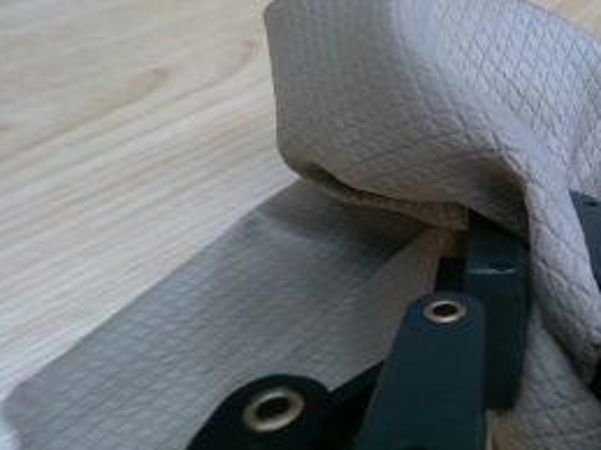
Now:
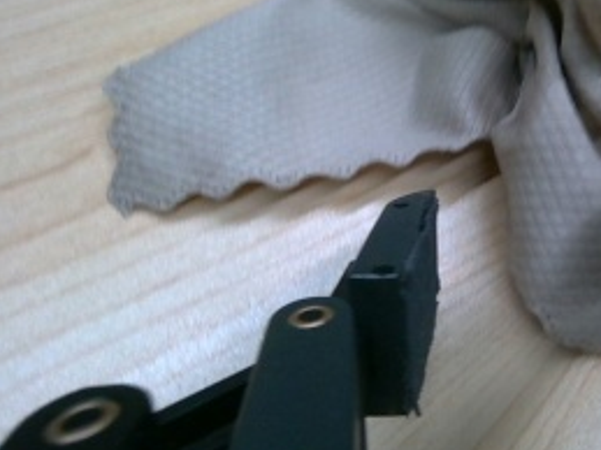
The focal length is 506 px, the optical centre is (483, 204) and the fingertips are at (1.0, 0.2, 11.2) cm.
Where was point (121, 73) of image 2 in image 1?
[26, 392]
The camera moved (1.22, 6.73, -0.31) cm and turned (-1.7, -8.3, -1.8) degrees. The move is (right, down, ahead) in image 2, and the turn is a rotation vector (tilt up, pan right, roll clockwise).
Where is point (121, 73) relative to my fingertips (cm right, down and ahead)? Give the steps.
Same point in image 1: (26, 392)
Lens distortion: small
Corrected for the turn = (26, 392) rotated by (1.7, 8.3, 1.8) degrees = (143, 344)
Disparity in y = 344 - 73 = 271 px
Pixels from centre = 344 - 204 = 140 px
Depth = (focal length * move down - pixels from centre * move ahead) / disparity = (506 * 6.73 - 140 * (-0.31)) / 271 = (3405.38 - (-43.4)) / 271 = 3448.78 / 271 = 12.7 cm
Right of the camera ~ -9.2 cm
Down from the camera ~ -3.4 cm
From the fingertips = (right, down, depth) - fingertips = (-9.2, -3.4, 12.7) - (1.0, 0.2, 11.2) = (-10.2, -3.6, 1.5) cm
Between the fingers? no
